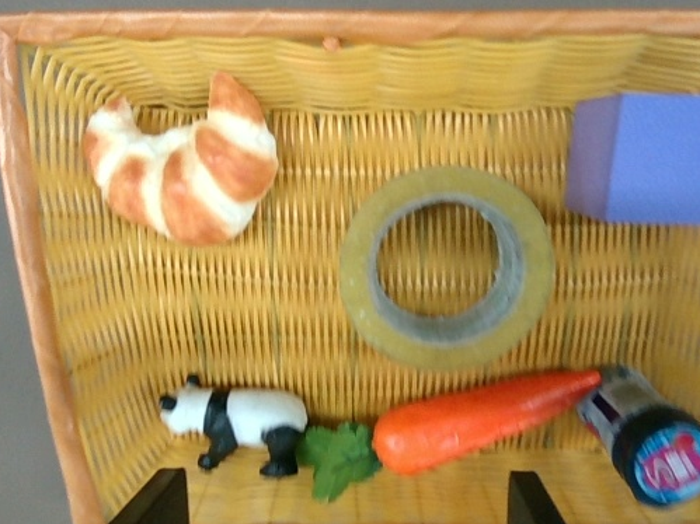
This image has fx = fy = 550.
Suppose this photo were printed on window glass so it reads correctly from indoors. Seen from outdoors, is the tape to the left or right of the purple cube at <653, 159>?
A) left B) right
B
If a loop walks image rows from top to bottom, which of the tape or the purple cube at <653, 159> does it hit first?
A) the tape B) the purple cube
B
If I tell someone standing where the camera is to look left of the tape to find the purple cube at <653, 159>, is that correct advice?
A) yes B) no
B
